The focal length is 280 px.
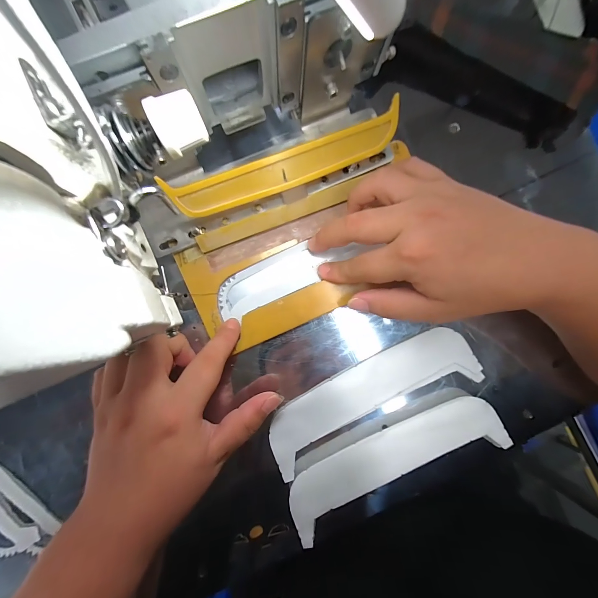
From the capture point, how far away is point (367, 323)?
0.253 meters

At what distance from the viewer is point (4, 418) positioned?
23.6 centimetres

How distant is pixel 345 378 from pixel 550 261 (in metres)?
0.168

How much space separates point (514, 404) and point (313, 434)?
7.50 inches

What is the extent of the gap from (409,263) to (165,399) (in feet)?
0.597

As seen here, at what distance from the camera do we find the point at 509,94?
0.253m

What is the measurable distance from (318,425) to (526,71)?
357 mm

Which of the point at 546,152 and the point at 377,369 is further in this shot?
the point at 546,152

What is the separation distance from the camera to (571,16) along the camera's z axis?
408 millimetres

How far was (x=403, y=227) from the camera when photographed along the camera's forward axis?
18.3 cm

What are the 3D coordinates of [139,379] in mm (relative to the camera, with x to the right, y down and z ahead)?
(-106, 53, 185)

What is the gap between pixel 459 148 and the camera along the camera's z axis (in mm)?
286

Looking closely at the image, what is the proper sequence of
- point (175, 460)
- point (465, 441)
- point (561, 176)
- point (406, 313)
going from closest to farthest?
point (175, 460), point (406, 313), point (465, 441), point (561, 176)

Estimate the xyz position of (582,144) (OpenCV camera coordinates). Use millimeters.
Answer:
(273, -149, 268)

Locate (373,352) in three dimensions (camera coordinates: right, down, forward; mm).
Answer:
(67, 48, 252)

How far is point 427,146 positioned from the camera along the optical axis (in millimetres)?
303

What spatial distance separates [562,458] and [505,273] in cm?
140.7

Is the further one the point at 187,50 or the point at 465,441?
the point at 465,441

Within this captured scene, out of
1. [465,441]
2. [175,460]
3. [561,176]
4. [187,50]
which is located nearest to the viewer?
[187,50]

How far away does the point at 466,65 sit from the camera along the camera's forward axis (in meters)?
0.241

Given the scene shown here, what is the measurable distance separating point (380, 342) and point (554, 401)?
183 mm

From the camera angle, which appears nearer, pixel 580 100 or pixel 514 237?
pixel 514 237

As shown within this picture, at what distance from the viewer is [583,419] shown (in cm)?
54.2
